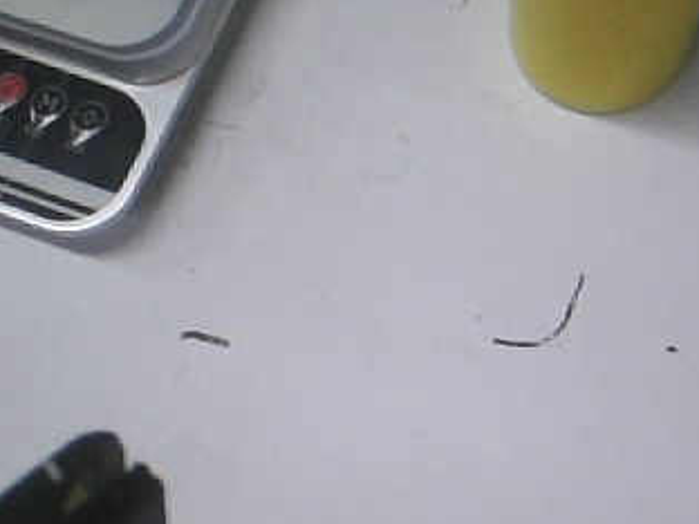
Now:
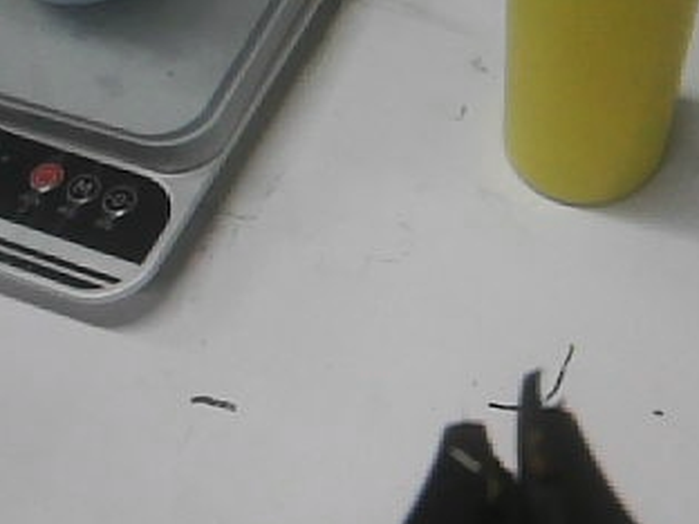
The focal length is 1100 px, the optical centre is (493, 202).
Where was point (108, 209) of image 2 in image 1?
[78, 128]
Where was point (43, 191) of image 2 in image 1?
[5, 107]
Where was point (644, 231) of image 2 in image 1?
[663, 141]
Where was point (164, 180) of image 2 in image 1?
[137, 93]
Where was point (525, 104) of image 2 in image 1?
[534, 11]
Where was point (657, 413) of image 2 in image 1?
[671, 349]
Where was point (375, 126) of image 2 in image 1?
[368, 17]
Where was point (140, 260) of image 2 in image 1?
[116, 188]
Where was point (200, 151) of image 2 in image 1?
[175, 60]
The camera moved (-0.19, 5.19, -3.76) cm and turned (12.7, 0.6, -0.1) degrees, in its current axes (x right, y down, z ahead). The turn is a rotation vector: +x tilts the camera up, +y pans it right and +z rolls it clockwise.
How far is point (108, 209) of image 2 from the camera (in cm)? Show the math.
In image 1: (78, 128)
Lens distortion: small
With the camera's turn undone = (78, 128) rotated by (-12.7, -0.6, 0.1) degrees = (61, 373)
Disparity in y = 373 − 209 = 164 px
Pixels from centre = 373 − 202 = 171 px
Depth = (focal length × move down − pixels from centre × move ahead) ÷ disparity = (1100 × 5.19 − 171 × (-3.76)) ÷ 164 = (5709 − (-642.96)) ÷ 164 = 6351.96 ÷ 164 = 38.7 cm
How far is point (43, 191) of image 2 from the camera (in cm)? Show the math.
In image 1: (5, 107)
Lens distortion: small
With the camera's turn undone = (5, 107) rotated by (-12.7, -0.6, 0.1) degrees = (-12, 351)
Disparity in y = 351 − 191 = 160 px
Pixels from centre = 351 − 202 = 149 px
Depth = (focal length × move down − pixels from centre × move ahead) ÷ disparity = (1100 × 5.19 − 149 × (-3.76)) ÷ 160 = (5709 − (-560.24)) ÷ 160 = 6269.24 ÷ 160 = 39.2 cm
